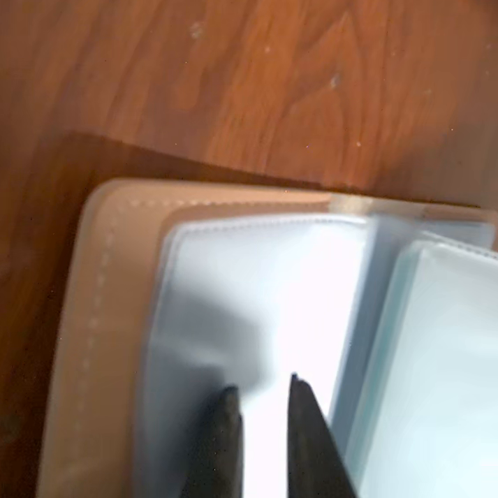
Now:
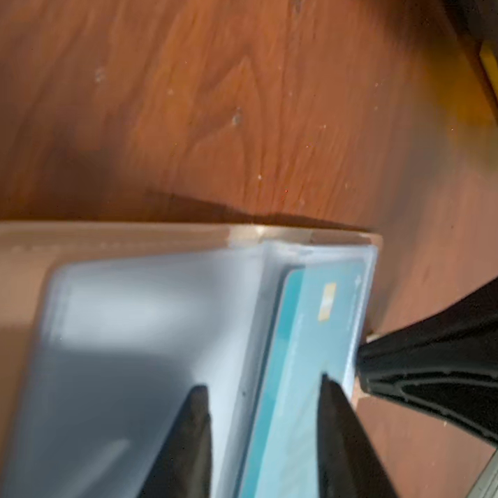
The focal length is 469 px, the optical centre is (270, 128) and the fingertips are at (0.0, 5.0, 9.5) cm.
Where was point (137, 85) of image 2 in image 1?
[233, 42]
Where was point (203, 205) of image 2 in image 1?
[299, 172]
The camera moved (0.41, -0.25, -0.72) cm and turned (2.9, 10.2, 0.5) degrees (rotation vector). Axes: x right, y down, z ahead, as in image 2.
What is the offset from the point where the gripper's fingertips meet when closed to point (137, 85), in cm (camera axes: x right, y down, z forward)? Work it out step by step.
In image 1: (233, 42)
Lens distortion: small, but non-square pixels can throw off triangulation
Depth ≈ 9.2 cm
Right of the camera = (x - centre x) * depth / focal length = (137 - 270) * 9.2 / 469 = -2.6 cm
Down from the camera = (y - centre y) * depth / focal length = (85 - 128) * 9.2 / 469 = -0.8 cm
From the fingertips = (right, down, depth) - fingertips = (-2.6, -0.8, 9.2) - (0.0, 5.0, 9.5) = (-2.6, -5.8, -0.3) cm
Between the fingers? no
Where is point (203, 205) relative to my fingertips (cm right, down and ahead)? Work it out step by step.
In image 1: (299, 172)
Lens distortion: small
With the camera's turn undone = (299, 172) rotated by (-2.9, -10.2, -0.5) degrees = (216, 197)
Disparity in x = 216 - 203 = 13 px
Pixels from centre = 216 - 270 = -54 px
Depth = (focal length * move right - pixels from centre * move ahead) / disparity = (469 * 0.41 - (-54) * (-0.72)) / 13 = (192.29 - 38.88) / 13 = 153.41 / 13 = 11.8 cm
Right of the camera = (x - centre x) * depth / focal length = (203 - 270) * 11.8 / 469 = -1.7 cm
Down from the camera = (y - centre y) * depth / focal length = (205 - 128) * 11.8 / 469 = 1.9 cm
From the fingertips = (right, down, depth) - fingertips = (-1.7, 1.9, 11.8) - (0.0, 5.0, 9.5) = (-1.7, -3.1, 2.3) cm
Between the fingers? no
